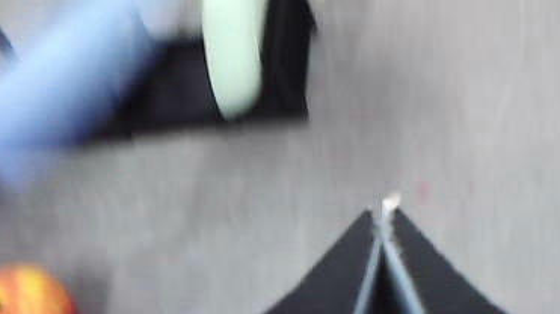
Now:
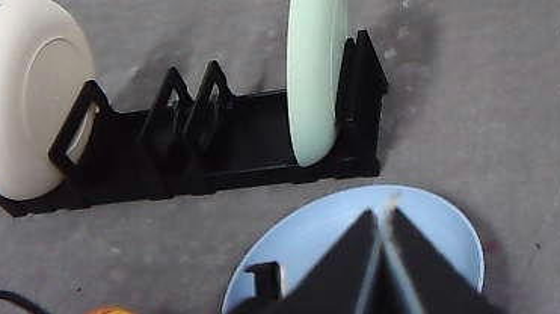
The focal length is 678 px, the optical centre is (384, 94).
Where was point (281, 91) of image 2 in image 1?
[199, 30]
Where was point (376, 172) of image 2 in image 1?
[305, 116]
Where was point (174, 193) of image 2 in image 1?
[88, 141]
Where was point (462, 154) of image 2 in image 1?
[394, 97]
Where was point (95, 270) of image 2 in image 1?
[2, 227]
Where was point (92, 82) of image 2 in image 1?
out of view
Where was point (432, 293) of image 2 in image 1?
on the gripper
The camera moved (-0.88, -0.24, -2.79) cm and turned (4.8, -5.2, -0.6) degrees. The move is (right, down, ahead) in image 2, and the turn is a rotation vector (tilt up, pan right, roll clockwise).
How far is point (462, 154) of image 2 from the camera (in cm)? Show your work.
Same point in image 1: (394, 97)
Lens distortion: small
With the camera's turn undone = (394, 97) rotated by (-4.8, 5.2, 0.6) degrees = (456, 155)
Parallax in x = 456 - 462 = -6 px, too small to triangulate
Depth by eye ≈ 60.5 cm
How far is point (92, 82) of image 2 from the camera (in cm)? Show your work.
Same point in image 1: out of view, so can't triangulate
Depth by eye ≈ 71.0 cm
